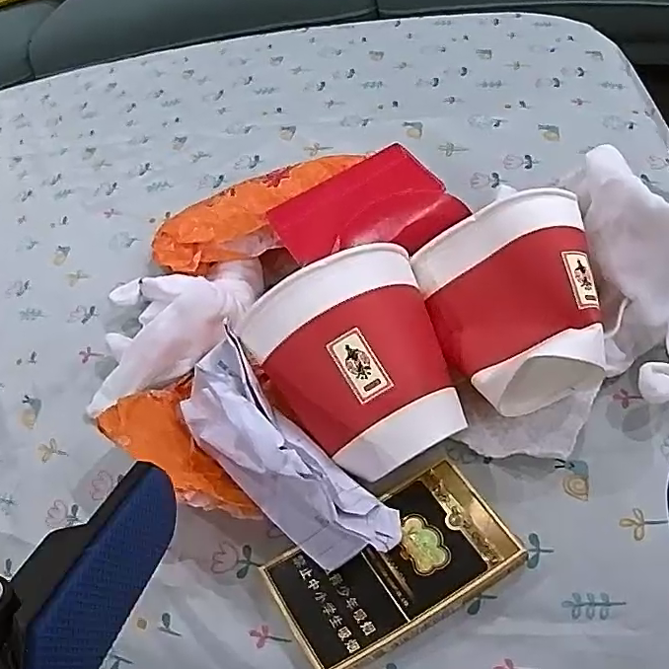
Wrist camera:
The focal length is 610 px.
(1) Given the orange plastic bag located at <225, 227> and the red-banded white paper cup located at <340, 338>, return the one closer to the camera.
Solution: The red-banded white paper cup.
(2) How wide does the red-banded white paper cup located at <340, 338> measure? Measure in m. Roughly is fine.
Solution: ~0.07 m.
